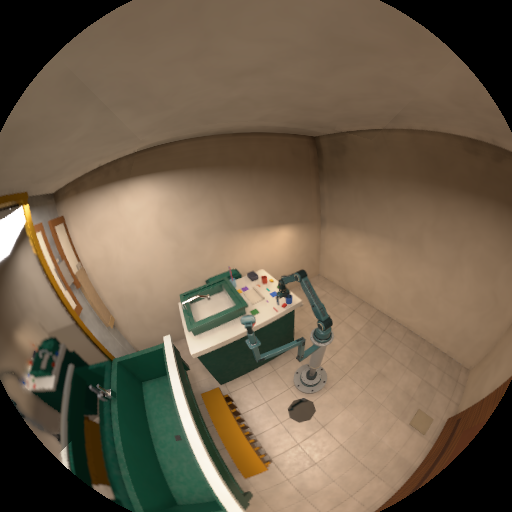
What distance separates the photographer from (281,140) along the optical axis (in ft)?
6.21

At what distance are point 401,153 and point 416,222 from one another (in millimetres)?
791

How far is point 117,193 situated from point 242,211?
1.46 metres

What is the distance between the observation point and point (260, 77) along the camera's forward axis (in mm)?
513

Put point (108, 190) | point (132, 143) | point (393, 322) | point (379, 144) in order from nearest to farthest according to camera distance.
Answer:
point (132, 143) < point (108, 190) < point (379, 144) < point (393, 322)

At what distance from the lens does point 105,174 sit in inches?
43.54

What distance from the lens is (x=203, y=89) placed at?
21.64 inches

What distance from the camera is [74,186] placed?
0.94m

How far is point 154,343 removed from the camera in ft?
6.62

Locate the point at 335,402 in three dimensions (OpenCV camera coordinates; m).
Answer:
(0.825, 1.520, 1.179)

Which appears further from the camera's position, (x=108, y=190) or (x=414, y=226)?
(x=414, y=226)

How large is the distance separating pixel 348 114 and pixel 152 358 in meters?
2.99

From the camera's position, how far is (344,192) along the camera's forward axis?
6.921 ft

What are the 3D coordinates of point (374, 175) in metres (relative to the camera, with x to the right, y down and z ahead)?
(1.455, -0.989, 1.590)

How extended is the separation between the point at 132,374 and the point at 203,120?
2.60 m

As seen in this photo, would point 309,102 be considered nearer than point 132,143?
Yes

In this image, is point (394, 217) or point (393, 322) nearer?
point (394, 217)

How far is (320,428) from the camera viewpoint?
0.96 meters

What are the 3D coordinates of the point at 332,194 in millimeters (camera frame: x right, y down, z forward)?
(1165, -936, 2317)

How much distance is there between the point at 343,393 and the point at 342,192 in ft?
8.42

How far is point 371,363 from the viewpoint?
1442mm

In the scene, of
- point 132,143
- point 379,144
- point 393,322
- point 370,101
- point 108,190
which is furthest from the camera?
point 393,322

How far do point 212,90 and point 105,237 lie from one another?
169.8 centimetres
